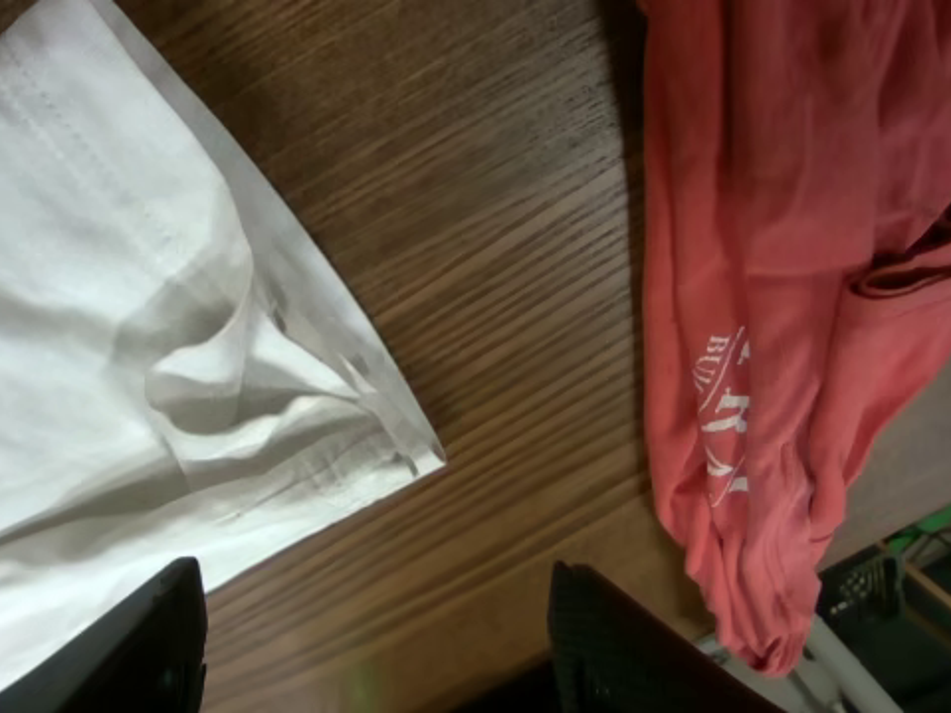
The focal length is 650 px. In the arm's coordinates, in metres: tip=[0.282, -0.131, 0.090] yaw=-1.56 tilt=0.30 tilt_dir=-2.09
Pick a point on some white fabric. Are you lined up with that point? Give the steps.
White fabric: at (88, 395)
Going straight down, the gripper lands at: (301, 294)
Offset right in the image ≈ -0.061 m
Offset up in the image ≈ -0.026 m
Image right, in the arm's axes = (cos(yaw), sin(yaw)) = (cos(-1.56), sin(-1.56)) = (0.011, -1.000)
Image up, in the arm's axes = (-sin(yaw), cos(yaw)) = (1.000, 0.011)
Move = offset right × image right + offset up × image up = -0.061 × (0.011, -1.000) + (-0.026) × (1.000, 0.011) = (-0.027, 0.061) m
Goal = tip + move = (0.282, -0.131) + (-0.027, 0.061) = (0.255, -0.070) m
Length of the move = √((-0.027)² + 0.061²) = 0.067 m
Lined up (within 0.02 m)? 0.067 ≥ 0.02, so no
